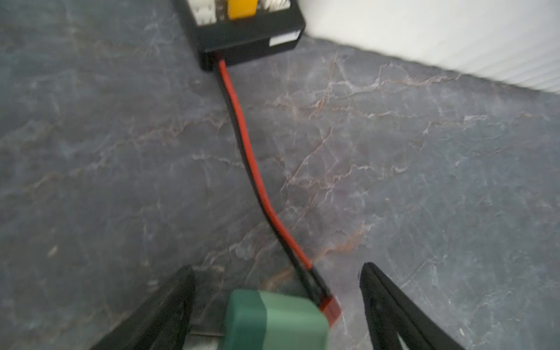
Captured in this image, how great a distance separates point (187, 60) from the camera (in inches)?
4.55

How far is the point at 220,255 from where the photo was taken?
0.105 m

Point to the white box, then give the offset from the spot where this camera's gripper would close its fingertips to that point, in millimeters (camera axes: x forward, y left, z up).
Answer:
(439,30), offset (29, -103, 133)

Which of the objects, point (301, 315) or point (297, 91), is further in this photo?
point (297, 91)

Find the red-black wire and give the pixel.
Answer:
(245,145)

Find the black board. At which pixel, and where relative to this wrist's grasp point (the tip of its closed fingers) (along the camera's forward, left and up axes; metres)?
(242, 36), offset (0.014, 0.019, 0.120)

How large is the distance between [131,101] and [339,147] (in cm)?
12.7

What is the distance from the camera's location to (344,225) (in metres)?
0.128

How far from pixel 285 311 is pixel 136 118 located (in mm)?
117

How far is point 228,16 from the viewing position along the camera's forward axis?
10.9 centimetres

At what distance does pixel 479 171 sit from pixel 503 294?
0.093 meters

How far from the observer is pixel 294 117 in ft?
0.424

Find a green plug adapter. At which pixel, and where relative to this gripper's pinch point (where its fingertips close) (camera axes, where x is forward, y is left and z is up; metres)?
(273, 320), offset (-0.012, 0.002, -0.010)

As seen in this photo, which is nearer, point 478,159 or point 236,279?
point 236,279

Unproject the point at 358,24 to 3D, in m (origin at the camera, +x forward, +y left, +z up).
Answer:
(0.122, -0.052, 0.085)

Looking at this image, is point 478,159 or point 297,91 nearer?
point 297,91

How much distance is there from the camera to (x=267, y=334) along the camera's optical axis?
8.2 centimetres

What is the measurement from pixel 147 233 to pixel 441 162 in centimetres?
21.2

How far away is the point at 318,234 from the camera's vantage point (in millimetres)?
122

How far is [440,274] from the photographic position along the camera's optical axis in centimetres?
14.3

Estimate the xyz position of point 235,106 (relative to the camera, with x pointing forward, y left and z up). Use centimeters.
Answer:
(10.6, 2.2, 3.2)
